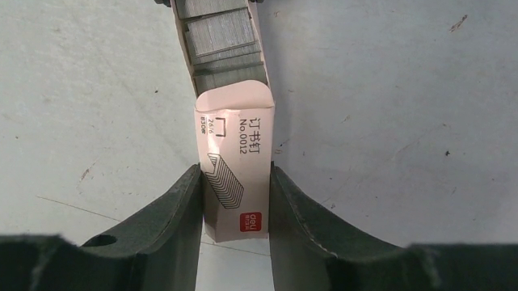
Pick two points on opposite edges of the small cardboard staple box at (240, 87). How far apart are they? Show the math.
Real size ≈ 2.5 cm
Edges: (197, 94), (267, 84)
Size in the image = sqrt((267 - 197)^2 + (94 - 84)^2) = 71 px
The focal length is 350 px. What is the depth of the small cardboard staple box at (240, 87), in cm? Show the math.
Depth = focal length * real size / size in the image = 350 * 2.5 / 71 = 12.3 cm
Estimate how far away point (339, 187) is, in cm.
15.5
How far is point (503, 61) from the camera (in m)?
0.134
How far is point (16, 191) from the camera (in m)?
0.160
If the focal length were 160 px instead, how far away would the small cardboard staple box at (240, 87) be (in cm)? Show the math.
Depth = focal length * real size / size in the image = 160 * 2.5 / 71 = 5.6 cm
